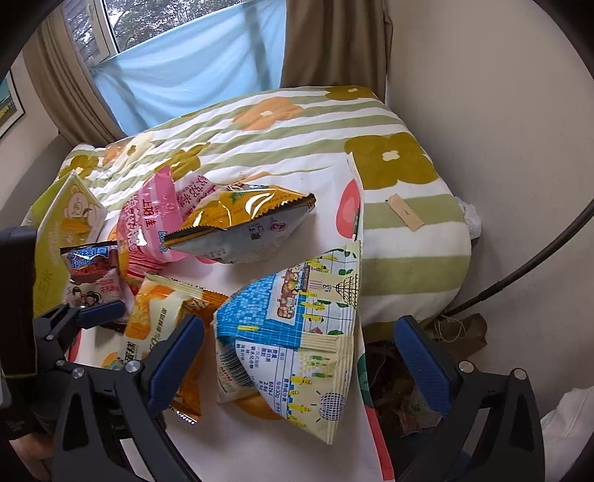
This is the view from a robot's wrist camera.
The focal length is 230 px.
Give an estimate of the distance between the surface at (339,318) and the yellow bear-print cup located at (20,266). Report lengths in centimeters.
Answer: Not in this picture.
Is the gap between the camera and the surface at (131,132) smaller than 200 centimetres? Reply YES or NO.
Answer: YES.
Give me the depth of the surface at (345,321). Report lengths in centimeters.
Answer: 11.4 centimetres.
